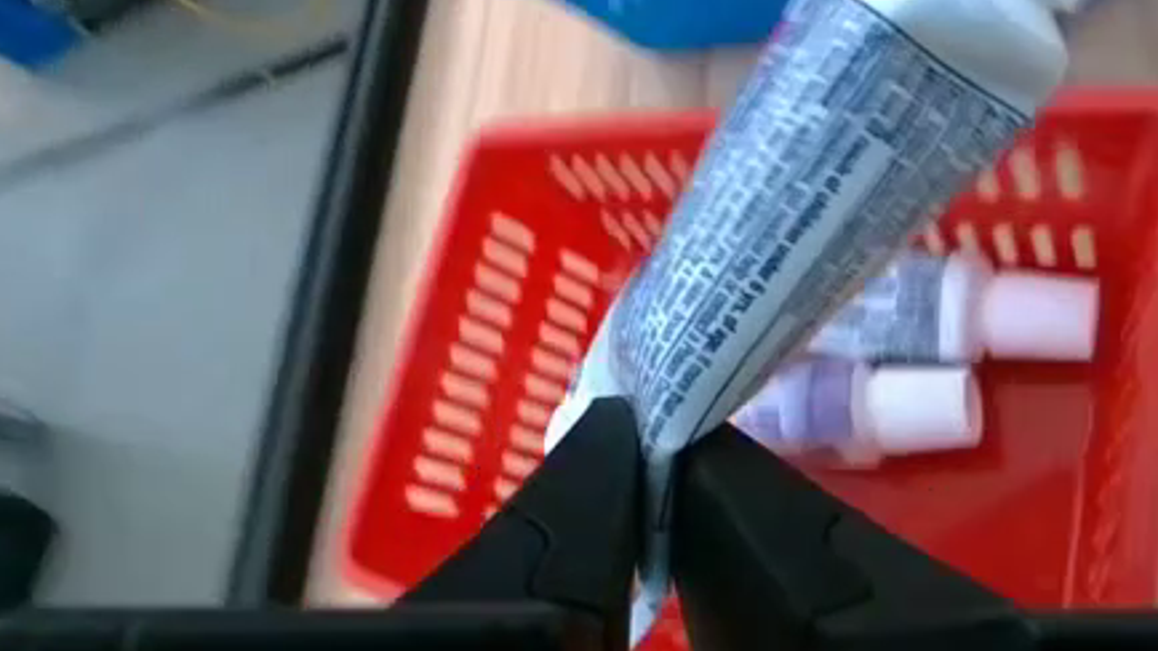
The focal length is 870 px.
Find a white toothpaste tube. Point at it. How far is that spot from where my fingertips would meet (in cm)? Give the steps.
Where the fingertips would meet: at (653, 447), depth ≈ 11.0 cm
White toothpaste tube: at (948, 313), depth ≈ 16.9 cm
Ahead = object depth - fingertip depth = 16.9 - 11.0 = 5.9 cm
Right of the fingertips ≈ 6.3 cm
Down from the fingertips ≈ -1.6 cm
Total distance = √(ahead² + right² + down²) = √(5.9² + 6.3² + (-1.6)²) = 8.8 cm
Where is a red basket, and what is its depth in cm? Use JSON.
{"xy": [1036, 510], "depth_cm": 16.6}
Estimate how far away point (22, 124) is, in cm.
331.6
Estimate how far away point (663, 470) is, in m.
0.091
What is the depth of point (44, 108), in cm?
324.3
